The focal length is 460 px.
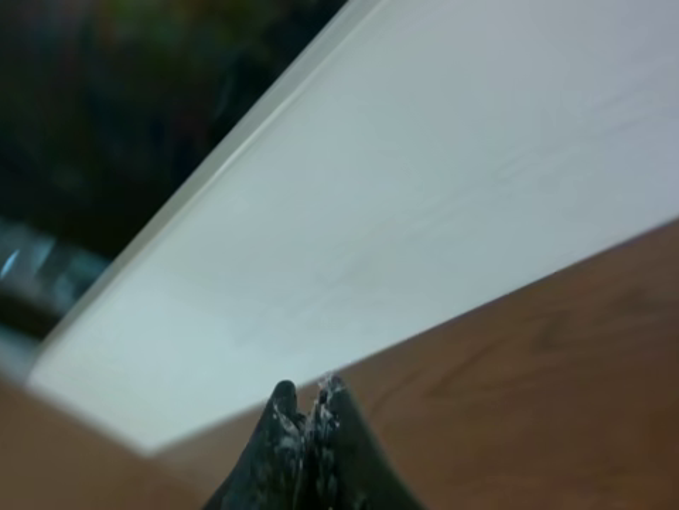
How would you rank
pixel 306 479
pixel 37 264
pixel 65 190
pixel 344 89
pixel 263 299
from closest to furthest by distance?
pixel 306 479
pixel 344 89
pixel 263 299
pixel 65 190
pixel 37 264

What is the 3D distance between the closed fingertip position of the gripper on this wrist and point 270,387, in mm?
770

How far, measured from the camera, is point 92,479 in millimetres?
1025

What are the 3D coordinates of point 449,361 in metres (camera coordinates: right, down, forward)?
(0.135, 0.133, 0.583)

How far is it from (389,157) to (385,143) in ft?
0.06

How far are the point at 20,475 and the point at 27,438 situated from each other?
2.97 inches

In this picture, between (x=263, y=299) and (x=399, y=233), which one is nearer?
(x=399, y=233)

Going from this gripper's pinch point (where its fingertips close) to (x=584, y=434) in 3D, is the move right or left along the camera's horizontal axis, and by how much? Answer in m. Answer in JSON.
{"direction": "right", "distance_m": 0.219}

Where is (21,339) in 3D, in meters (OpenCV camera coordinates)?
(-0.759, 0.202, 1.032)

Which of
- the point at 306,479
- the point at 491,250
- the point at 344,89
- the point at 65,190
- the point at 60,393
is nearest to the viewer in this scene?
the point at 306,479

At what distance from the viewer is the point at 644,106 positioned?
0.43m

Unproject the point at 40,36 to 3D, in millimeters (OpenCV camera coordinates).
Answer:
(-482, -353, 695)

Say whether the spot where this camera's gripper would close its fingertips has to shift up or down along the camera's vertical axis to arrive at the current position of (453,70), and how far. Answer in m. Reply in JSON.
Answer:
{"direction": "up", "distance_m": 0.205}

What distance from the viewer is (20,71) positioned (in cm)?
72.1

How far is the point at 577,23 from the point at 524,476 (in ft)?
1.29

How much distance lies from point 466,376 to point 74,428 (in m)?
0.96

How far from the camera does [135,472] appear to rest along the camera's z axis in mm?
1093

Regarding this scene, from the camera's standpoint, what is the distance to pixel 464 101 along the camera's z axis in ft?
1.47

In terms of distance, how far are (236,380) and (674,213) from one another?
0.69 m

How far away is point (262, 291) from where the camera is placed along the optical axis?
2.189ft

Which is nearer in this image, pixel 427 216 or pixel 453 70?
pixel 453 70

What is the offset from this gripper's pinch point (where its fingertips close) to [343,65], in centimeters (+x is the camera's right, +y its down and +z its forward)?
(1.1, -21.6, 34.6)

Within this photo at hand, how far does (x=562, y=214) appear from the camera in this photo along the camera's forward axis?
0.51m

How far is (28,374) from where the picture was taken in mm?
974

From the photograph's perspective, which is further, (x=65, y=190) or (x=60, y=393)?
(x=60, y=393)

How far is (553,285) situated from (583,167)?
0.457ft

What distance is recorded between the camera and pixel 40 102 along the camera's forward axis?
2.453 feet
